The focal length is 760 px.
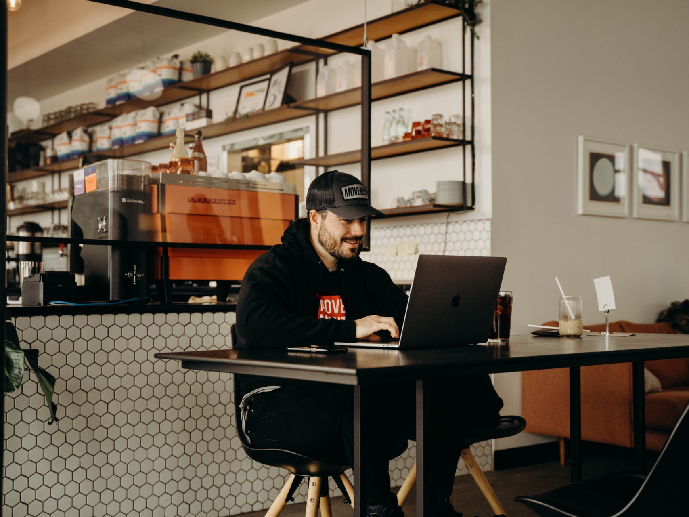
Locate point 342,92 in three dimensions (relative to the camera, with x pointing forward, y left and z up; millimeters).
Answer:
(4051, 9, 887)

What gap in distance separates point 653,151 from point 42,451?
3971 millimetres

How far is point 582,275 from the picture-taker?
433cm

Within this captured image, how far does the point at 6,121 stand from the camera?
106 centimetres

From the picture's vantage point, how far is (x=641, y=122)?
4.75 m

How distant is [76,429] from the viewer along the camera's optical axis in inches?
103

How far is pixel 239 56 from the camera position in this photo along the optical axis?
410 centimetres

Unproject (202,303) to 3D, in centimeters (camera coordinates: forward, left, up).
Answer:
(297, 56, -18)

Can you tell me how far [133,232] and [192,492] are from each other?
3.29 ft

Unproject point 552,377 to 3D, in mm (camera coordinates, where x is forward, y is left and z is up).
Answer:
(3792, -1038, -592)

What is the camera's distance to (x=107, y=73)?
450 centimetres

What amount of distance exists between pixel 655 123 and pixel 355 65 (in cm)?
218

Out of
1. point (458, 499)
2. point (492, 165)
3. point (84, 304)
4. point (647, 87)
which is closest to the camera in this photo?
point (84, 304)

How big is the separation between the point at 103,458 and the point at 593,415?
2.30 meters

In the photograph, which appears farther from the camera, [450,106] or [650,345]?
[450,106]

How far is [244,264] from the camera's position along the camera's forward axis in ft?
10.2

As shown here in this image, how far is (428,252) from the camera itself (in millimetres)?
4294

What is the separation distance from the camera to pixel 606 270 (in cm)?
448

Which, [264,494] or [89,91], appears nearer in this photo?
[264,494]

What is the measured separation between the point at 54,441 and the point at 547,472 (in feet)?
7.80

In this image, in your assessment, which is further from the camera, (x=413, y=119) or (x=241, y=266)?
(x=413, y=119)

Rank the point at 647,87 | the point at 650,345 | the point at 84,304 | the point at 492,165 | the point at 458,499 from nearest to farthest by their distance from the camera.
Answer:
1. the point at 650,345
2. the point at 84,304
3. the point at 458,499
4. the point at 492,165
5. the point at 647,87

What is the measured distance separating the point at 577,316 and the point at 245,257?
4.45 feet
